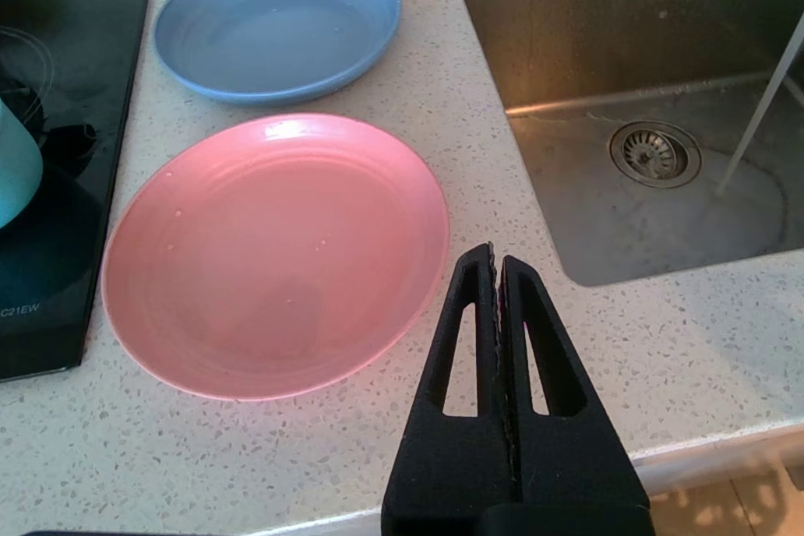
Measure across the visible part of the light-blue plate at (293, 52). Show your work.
Actual size: about 17.2 cm
Opposite edges: (156, 52), (383, 52)
Size in pixels = 383 - 156 = 227 px
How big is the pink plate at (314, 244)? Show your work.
Actual size: about 19.7 cm
Opposite edges: (108, 313), (444, 201)
Size in pixels = sqrt((444 - 108)^2 + (313 - 201)^2) = 354 px
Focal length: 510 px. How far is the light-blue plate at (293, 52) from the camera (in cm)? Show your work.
Distance from the camera = focal length * actual size / size in pixels = 510 * 17.2 / 227 = 38.6 cm
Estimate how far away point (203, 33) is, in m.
0.427
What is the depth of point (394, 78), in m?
0.408
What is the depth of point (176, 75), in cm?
35.8
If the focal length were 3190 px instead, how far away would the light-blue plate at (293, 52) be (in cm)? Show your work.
Distance from the camera = focal length * actual size / size in pixels = 3190 * 17.2 / 227 = 241.7 cm
